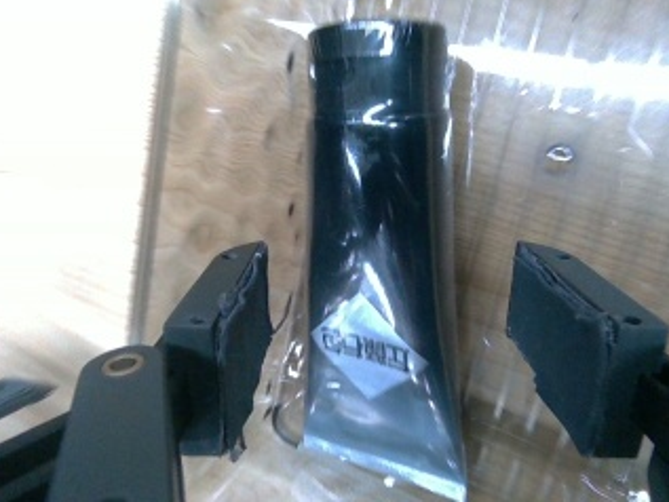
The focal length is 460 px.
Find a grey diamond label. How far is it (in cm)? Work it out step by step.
Position in the image: (357, 338)
Endpoints: (333, 313), (398, 383)
Span in the image = sqrt((398 - 333)^2 + (383 - 313)^2) = 96 px
Physical span: about 2.8 cm
Distance from the camera = focal length * physical span / span in the image = 460 * 2.8 / 96 = 13.4 cm
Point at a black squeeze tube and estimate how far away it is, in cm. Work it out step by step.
Position in the image: (383, 391)
Endpoints: (309, 260), (450, 260)
Span in the image = 450 - 309 = 141 px
Physical span: about 4.1 cm
Distance from the camera = focal length * physical span / span in the image = 460 * 4.1 / 141 = 13.4 cm
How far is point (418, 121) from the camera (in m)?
0.118
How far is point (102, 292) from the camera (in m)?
0.219
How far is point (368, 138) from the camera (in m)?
0.119
